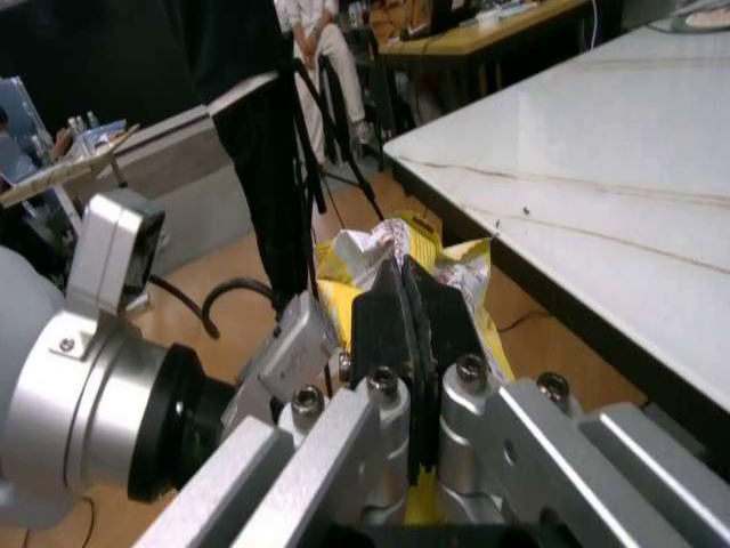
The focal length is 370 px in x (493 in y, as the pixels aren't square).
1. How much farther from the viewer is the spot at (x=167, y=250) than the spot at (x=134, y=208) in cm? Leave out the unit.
273.7
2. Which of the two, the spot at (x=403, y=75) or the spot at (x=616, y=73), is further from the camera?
spot at (x=403, y=75)
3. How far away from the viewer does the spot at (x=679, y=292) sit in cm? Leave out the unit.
25.0
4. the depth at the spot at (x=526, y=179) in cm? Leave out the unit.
43.2
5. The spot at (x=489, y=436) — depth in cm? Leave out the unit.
8.5
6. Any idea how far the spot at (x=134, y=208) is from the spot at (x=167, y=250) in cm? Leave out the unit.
308.9
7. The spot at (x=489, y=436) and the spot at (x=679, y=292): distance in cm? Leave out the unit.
25.1
